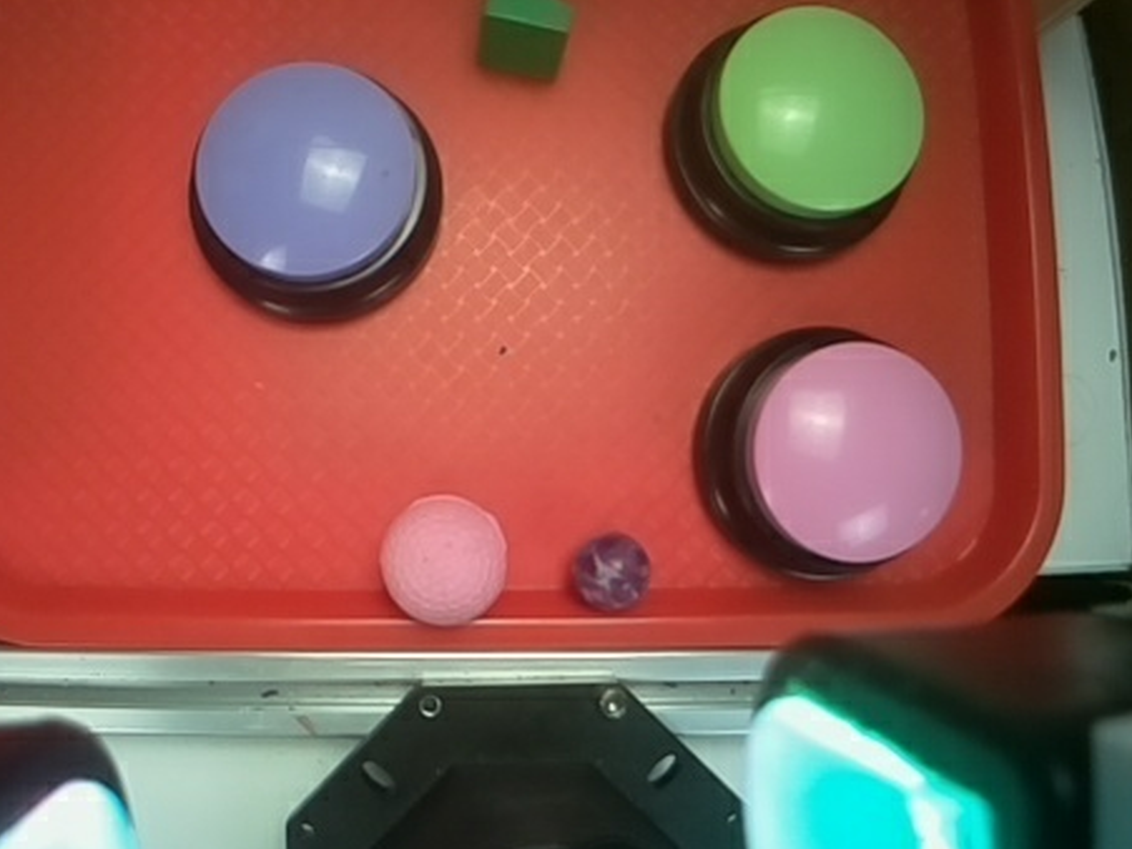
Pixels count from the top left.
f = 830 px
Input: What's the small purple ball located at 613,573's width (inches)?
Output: 1.0 inches
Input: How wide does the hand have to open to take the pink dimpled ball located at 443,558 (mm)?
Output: 41 millimetres
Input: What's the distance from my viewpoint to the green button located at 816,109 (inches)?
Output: 10.3 inches
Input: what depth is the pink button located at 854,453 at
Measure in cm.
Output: 25.5 centimetres
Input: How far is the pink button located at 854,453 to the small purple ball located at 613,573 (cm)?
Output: 8.4 centimetres
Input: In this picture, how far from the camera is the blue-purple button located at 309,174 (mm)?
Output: 256 millimetres
